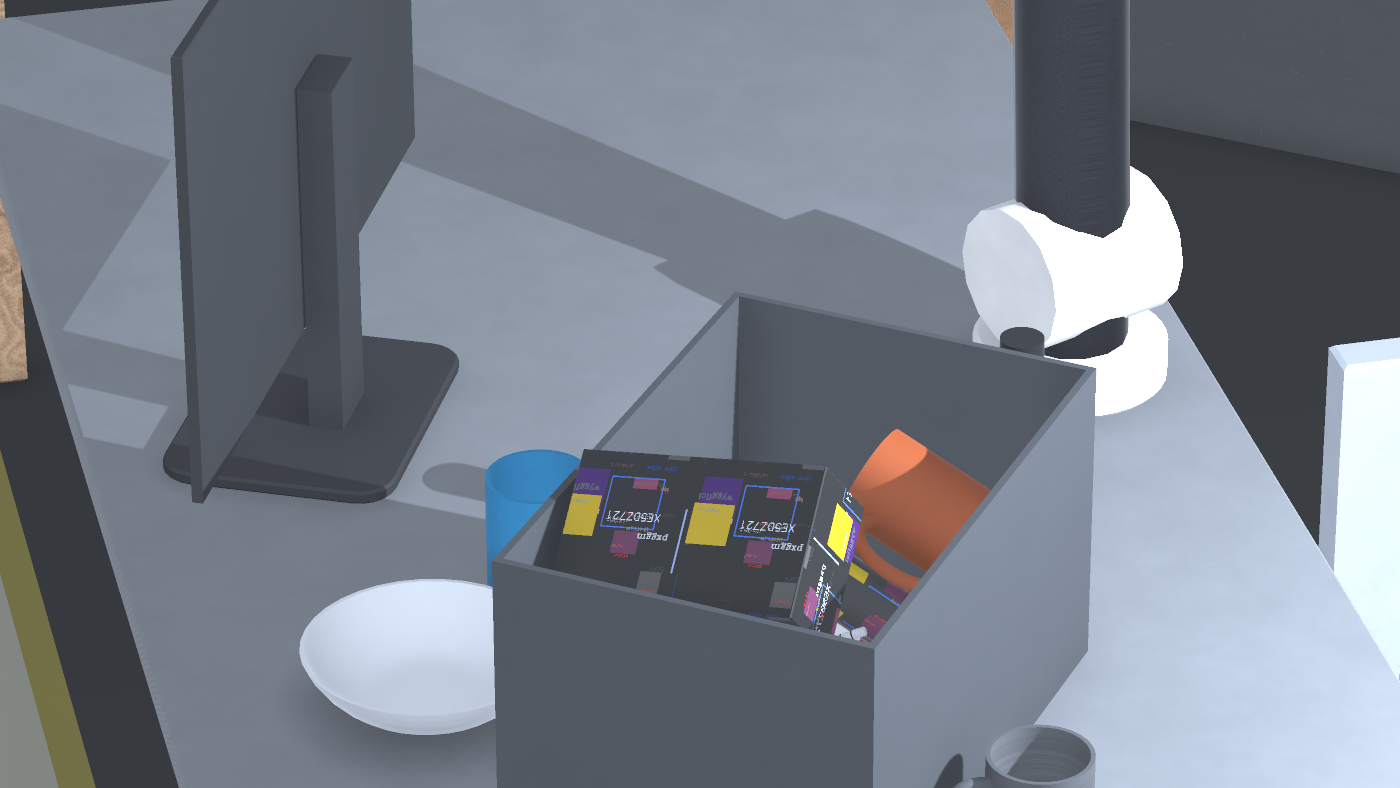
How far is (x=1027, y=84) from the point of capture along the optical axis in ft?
15.260

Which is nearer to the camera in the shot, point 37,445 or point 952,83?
point 952,83

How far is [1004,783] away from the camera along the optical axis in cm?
418.8

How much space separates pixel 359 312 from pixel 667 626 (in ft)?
2.205

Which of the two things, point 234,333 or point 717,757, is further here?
point 234,333

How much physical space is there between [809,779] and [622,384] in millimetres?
714

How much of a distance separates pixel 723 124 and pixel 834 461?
0.711 meters

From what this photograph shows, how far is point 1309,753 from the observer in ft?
14.279

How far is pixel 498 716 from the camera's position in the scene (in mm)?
4201

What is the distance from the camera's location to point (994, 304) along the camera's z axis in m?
4.738

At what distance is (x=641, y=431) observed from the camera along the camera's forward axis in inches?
170.20

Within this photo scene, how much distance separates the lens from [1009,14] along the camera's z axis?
6.749m

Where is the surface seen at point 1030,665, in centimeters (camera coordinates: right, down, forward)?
(21.8, 17.9, 435.1)

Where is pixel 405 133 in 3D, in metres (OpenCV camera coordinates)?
(-0.218, -0.193, 4.893)

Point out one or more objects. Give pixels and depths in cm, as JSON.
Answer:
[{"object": "bowl", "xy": [407, 655], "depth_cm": 444.9}, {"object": "monitor", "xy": [286, 250], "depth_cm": 460.0}]

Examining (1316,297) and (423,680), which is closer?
(423,680)

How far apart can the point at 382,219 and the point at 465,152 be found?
12.3 centimetres

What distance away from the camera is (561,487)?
13.852ft
